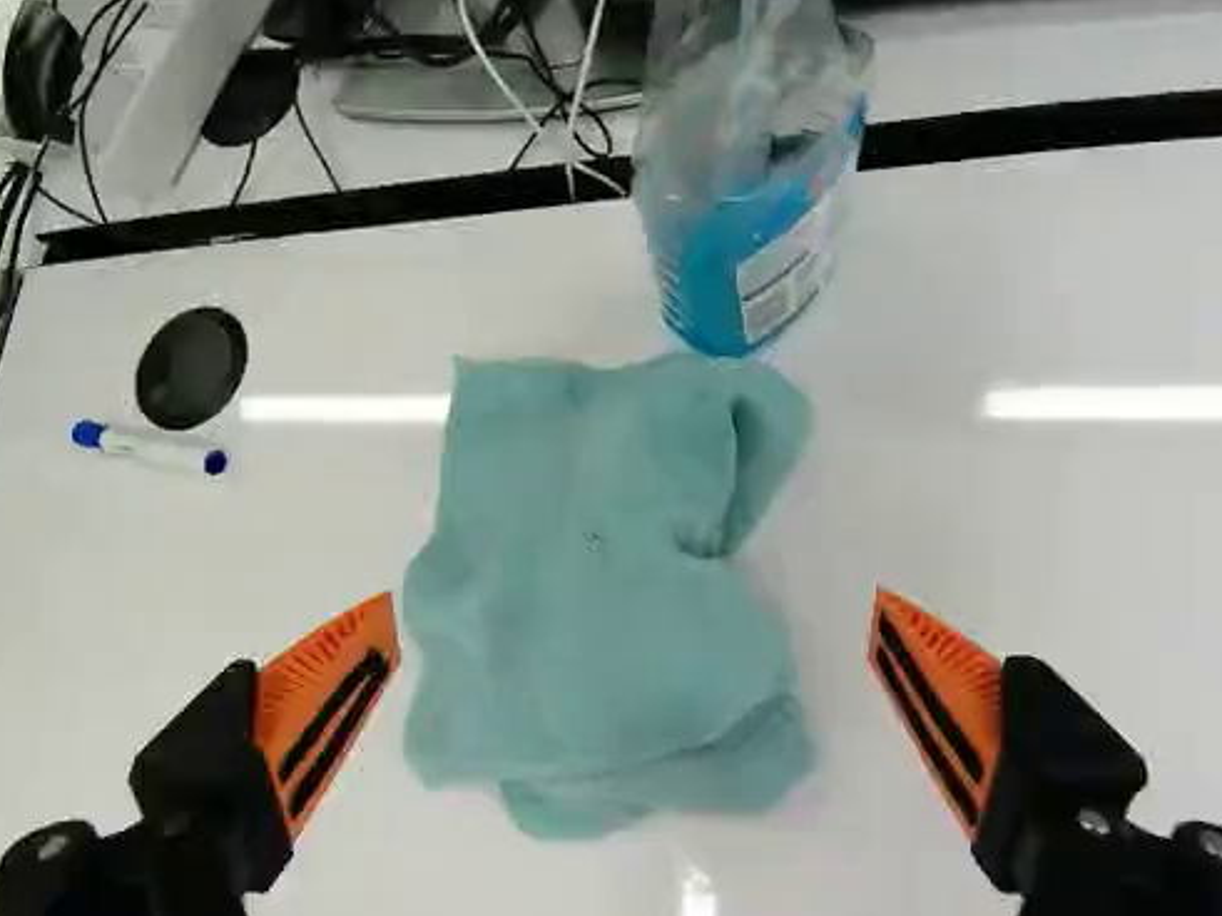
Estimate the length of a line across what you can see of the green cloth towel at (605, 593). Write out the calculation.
Real size ≈ 22.7 cm
Endpoints: (604, 372), (608, 830)
Size in pixels = √((608 - 604)² + (830 - 372)²) = 458 px
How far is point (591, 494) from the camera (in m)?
0.27
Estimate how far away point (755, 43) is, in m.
0.17
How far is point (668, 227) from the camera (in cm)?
23.9
